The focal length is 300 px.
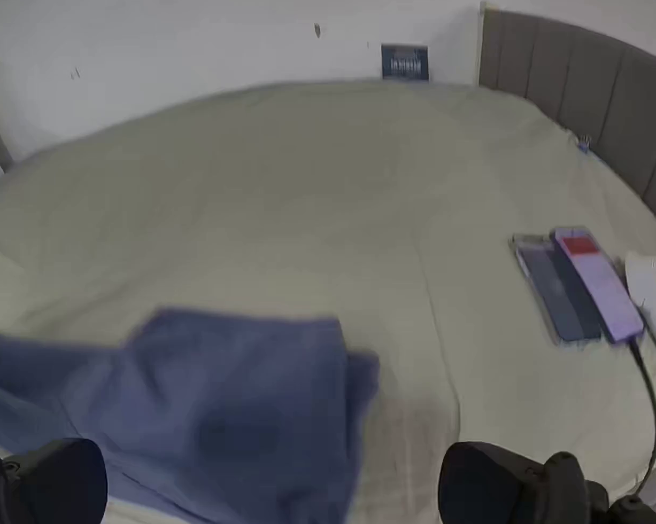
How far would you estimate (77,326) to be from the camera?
250mm

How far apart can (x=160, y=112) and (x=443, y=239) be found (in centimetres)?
101.6

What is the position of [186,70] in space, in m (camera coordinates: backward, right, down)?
(-0.911, -0.484, -0.733)

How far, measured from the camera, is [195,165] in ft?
1.57

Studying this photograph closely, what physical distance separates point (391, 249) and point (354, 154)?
0.22 metres

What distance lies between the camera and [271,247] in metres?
0.32

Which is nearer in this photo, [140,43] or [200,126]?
[200,126]

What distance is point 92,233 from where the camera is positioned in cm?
36.4

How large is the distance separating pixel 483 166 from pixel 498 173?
0.086 feet

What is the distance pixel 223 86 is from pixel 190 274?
0.99 m

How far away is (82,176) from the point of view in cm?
53.6

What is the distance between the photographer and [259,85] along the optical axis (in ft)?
3.26

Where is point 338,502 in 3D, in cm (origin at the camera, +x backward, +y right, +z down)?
(-15.4, 1.3, 15.2)

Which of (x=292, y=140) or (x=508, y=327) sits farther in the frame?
(x=292, y=140)

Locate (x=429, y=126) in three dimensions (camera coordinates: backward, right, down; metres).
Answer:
(-0.545, 0.202, -0.263)

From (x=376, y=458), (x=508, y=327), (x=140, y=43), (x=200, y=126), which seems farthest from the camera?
(x=140, y=43)

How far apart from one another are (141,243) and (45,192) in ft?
1.70

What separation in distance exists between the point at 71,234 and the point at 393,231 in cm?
47.9

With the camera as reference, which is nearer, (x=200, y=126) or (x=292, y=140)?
(x=292, y=140)

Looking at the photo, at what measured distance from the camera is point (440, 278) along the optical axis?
292 millimetres

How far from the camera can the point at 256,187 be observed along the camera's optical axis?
0.41m

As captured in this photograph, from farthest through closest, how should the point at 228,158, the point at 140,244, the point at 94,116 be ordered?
the point at 94,116 → the point at 228,158 → the point at 140,244

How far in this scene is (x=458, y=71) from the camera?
0.99m
